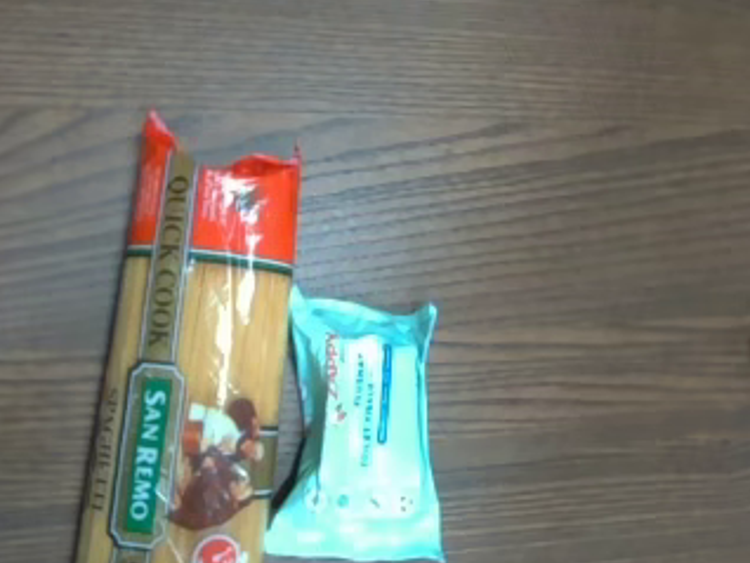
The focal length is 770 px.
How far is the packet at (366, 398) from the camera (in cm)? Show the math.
Physical size ≈ 12.2 cm
Edges: (354, 558), (373, 309)
Apparent size = √((373 - 354)² + (558 - 309)²) = 250 px
Depth = focal length · physical size / apparent size = 770 · 12.2 / 250 = 37.6 cm
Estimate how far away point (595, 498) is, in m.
0.426
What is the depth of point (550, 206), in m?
0.448
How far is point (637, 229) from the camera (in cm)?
46.0
